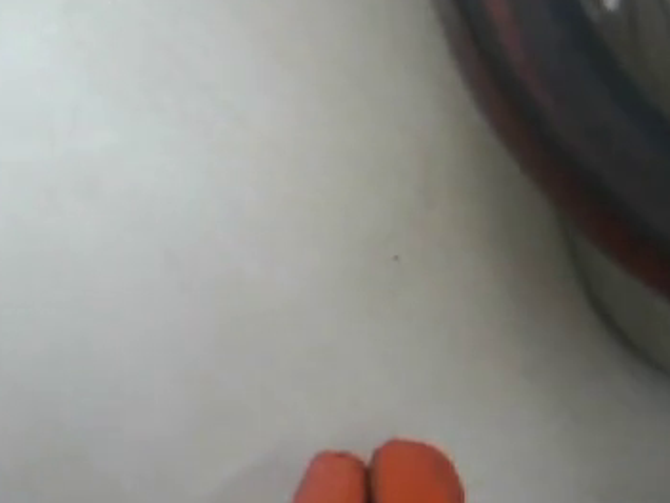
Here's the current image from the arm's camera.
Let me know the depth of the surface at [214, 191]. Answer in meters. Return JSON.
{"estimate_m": 0.156}
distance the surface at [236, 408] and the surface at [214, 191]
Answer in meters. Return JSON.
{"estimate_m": 0.037}
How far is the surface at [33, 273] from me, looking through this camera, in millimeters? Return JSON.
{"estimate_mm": 147}
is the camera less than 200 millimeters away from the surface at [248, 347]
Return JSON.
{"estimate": true}
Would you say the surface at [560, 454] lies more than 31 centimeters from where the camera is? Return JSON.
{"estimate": false}
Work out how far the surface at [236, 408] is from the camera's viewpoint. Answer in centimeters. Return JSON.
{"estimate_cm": 14.2}
